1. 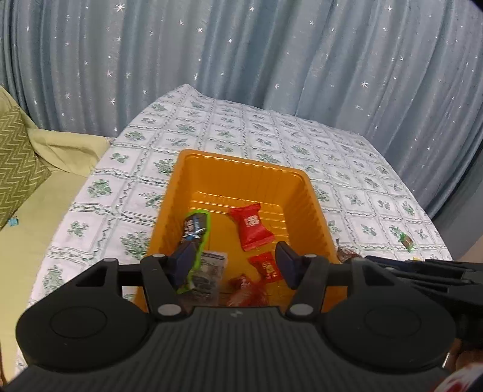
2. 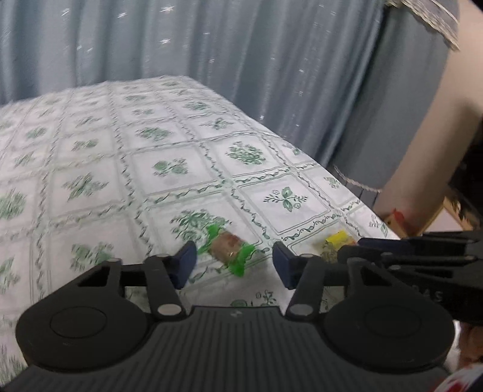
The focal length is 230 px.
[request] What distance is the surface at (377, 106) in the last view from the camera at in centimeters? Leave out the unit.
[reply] 86.2
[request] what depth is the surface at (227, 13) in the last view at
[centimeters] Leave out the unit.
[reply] 59.8
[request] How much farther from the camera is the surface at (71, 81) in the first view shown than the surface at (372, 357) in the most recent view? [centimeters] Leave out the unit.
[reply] 66.9
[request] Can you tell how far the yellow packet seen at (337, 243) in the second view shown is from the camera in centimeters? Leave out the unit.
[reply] 18.7
